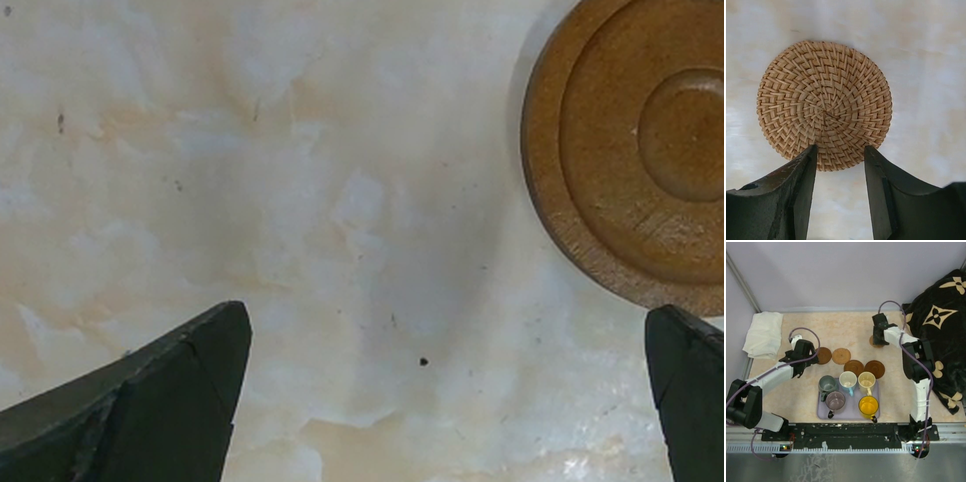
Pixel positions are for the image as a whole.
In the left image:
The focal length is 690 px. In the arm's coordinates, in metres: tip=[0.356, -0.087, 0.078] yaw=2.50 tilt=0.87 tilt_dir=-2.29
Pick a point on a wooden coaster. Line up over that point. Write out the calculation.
Wooden coaster: at (698, 129)
Where the gripper would land: (430, 296)
Gap right in the image ≈ 0.082 m
Gap up in the image ≈ 0.051 m
Image right, in the arm's axes = (cos(yaw), sin(yaw)) = (cos(2.50), sin(2.50)) = (-0.801, 0.598)
Image up, in the arm's axes = (-sin(yaw), cos(yaw)) = (-0.598, -0.801)
Move = gap right · image right + gap up · image up = 0.082 · (-0.801, 0.598) + 0.051 · (-0.598, -0.801) = (-0.096, 0.008) m
Target = tip + move = (0.356, -0.087) + (-0.096, 0.008) = (0.260, -0.079) m
Distance to move = √((-0.096)² + 0.008²) = 0.096 m
Lined up before moving (within 0.02 m)? 0.096 ≥ 0.02, so no
